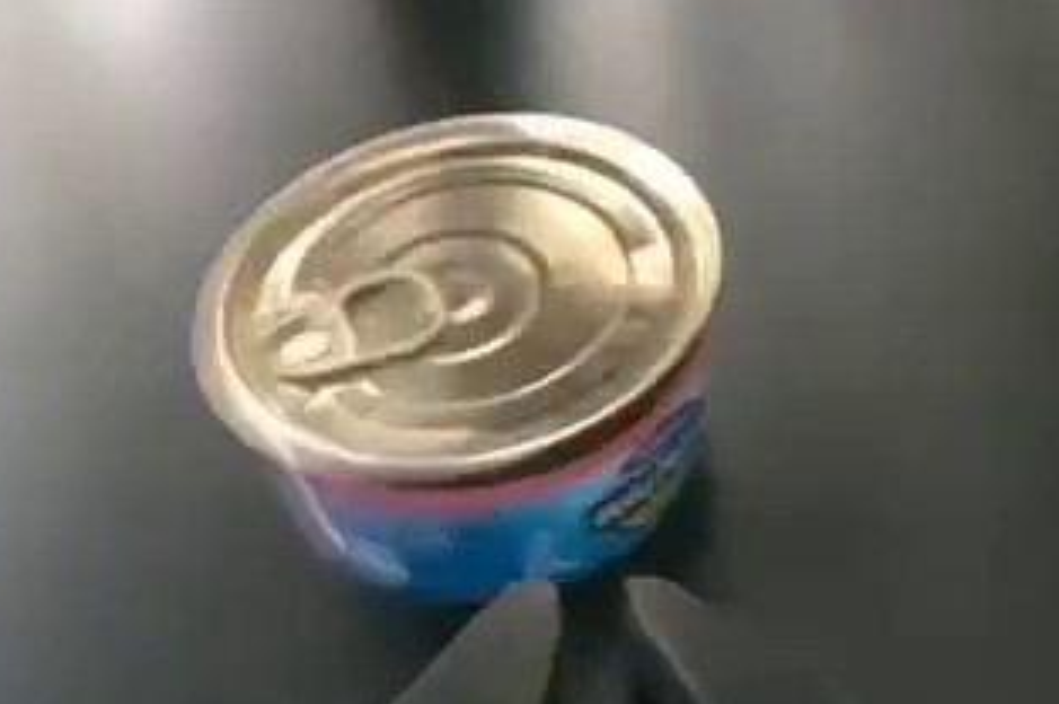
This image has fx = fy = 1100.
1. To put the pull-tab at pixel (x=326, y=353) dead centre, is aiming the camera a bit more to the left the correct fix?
yes
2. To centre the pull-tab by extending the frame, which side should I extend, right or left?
left
